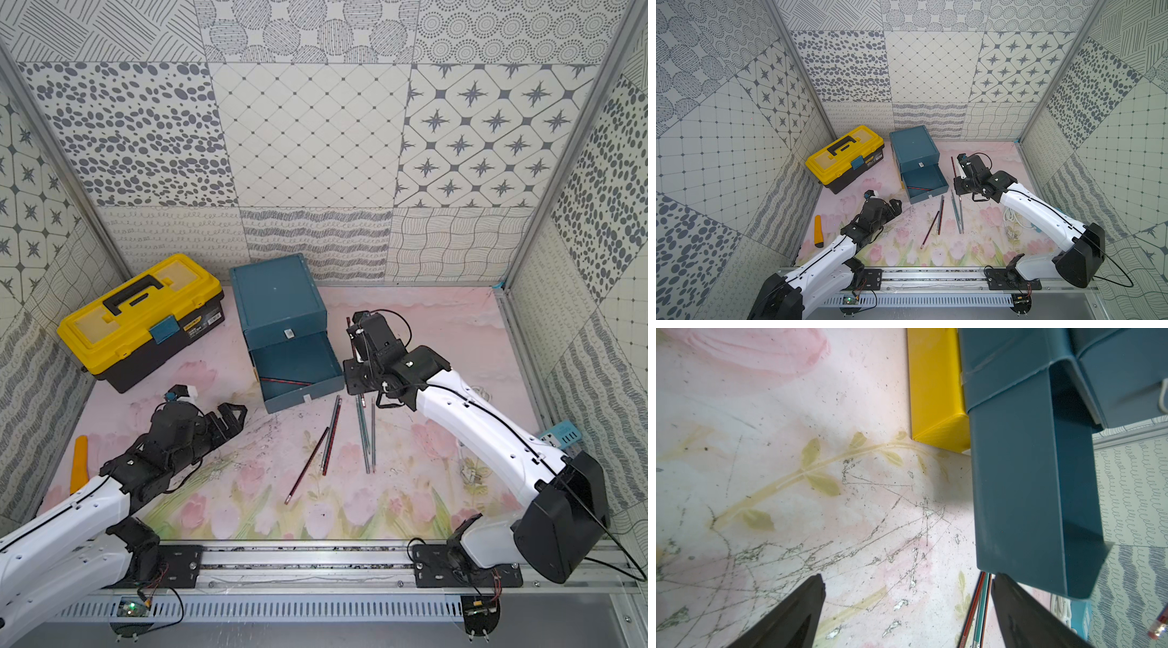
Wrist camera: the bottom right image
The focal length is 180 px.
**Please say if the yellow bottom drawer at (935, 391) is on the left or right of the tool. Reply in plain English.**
Right, no doubt.

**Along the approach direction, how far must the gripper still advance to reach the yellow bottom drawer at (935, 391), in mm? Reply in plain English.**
Around 148 millimetres to go.

